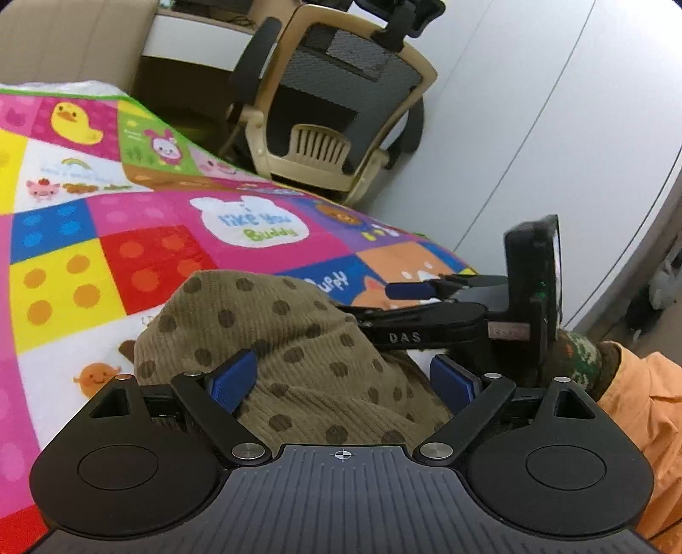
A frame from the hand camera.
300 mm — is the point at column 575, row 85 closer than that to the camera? No
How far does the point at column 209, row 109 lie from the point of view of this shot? Approximately 1119 mm
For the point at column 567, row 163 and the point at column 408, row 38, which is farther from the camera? The point at column 408, row 38
